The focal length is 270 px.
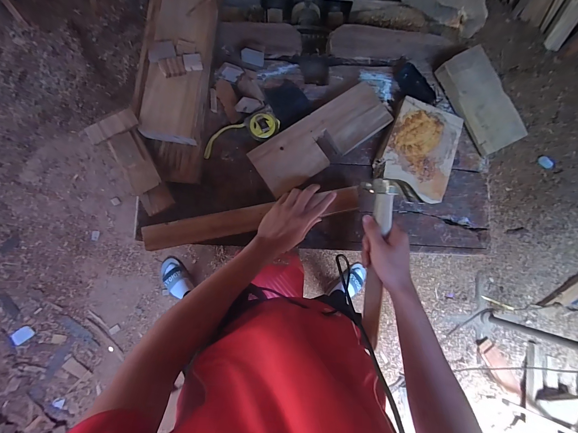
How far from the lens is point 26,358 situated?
123.0 centimetres

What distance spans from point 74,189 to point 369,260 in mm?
1516

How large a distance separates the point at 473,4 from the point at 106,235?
166.3 centimetres

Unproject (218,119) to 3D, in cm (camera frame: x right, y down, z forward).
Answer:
(-16.2, -22.3, 60.7)

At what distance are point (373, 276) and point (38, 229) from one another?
1.59m

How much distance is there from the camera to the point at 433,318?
4.832ft

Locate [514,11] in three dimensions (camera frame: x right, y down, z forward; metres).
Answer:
(1.472, -1.336, 1.727)

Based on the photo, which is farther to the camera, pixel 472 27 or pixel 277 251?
pixel 472 27

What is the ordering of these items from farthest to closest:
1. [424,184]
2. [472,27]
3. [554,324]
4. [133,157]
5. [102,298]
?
[554,324] > [102,298] > [472,27] > [424,184] > [133,157]

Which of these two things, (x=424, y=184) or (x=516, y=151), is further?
(x=516, y=151)

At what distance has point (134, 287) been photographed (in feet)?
4.39

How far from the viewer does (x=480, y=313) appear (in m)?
1.47

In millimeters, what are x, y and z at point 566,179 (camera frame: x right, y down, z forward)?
(1823, -245, 1740)

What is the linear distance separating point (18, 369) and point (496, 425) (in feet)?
8.03

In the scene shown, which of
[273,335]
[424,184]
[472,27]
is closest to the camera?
[273,335]

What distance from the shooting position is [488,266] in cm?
153.0

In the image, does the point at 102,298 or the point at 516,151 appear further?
the point at 516,151

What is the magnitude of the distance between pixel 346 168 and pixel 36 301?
61.71 inches

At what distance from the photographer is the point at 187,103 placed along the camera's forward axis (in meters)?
0.52

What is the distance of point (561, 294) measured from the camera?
5.235 feet

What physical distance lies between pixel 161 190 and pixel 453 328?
1.66m

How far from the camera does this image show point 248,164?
0.60 m

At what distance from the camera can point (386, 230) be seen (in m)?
0.46
